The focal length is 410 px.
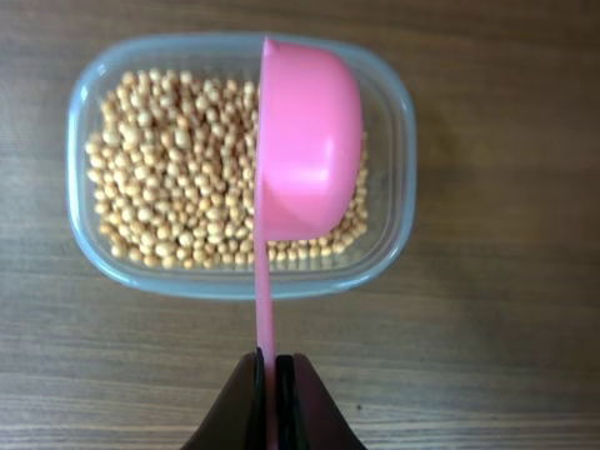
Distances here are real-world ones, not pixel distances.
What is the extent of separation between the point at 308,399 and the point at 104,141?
0.512ft

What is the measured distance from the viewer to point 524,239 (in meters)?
0.280

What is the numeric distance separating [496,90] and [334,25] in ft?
0.380

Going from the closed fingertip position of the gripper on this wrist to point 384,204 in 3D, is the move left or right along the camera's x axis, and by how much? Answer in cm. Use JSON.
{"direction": "right", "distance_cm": 4.8}

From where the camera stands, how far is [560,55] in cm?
27.9

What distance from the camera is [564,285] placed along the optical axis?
0.934 feet

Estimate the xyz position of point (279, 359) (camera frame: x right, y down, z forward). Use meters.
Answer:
(-0.005, 0.029, 0.087)

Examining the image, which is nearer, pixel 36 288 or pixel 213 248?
pixel 213 248

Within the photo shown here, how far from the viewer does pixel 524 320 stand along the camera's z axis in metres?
0.282

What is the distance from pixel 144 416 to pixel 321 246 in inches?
6.25

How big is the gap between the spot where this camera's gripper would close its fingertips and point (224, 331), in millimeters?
170

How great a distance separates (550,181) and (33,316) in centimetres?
34.8

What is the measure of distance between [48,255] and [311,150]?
0.211 meters

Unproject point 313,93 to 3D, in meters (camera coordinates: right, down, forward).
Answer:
(0.003, -0.036, 0.112)

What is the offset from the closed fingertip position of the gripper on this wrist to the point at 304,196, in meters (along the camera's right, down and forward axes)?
(0.007, -0.042, 0.015)

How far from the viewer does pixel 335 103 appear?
112 mm

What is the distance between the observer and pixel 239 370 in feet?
0.265

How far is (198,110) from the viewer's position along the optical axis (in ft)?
0.641

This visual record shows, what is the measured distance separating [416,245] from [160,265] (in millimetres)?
165

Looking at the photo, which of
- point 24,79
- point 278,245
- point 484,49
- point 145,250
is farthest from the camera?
point 484,49

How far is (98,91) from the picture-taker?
0.175 meters

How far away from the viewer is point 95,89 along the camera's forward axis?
0.174m

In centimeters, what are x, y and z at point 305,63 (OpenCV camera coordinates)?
(0.2, -4.7, 11.8)

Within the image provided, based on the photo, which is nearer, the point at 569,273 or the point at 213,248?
the point at 213,248

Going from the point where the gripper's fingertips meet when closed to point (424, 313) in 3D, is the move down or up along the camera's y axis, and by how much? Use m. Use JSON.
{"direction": "down", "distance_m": 0.024}

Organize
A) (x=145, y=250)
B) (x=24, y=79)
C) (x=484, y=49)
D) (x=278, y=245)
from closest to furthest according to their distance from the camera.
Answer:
(x=145, y=250) → (x=278, y=245) → (x=24, y=79) → (x=484, y=49)

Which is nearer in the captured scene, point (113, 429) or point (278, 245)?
point (278, 245)
